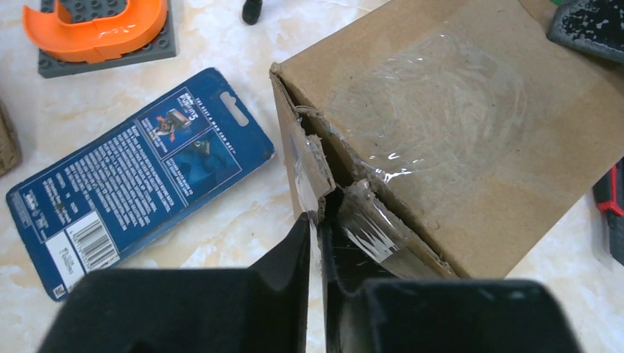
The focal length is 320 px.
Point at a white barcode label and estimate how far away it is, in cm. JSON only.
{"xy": [90, 237], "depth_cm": 24.1}
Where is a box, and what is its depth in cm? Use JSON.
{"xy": [451, 119], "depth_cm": 10.0}
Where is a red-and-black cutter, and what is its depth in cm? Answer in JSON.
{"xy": [609, 185], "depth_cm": 27.2}
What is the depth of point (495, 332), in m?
0.031
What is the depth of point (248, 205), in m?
0.276
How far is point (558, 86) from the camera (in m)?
0.107
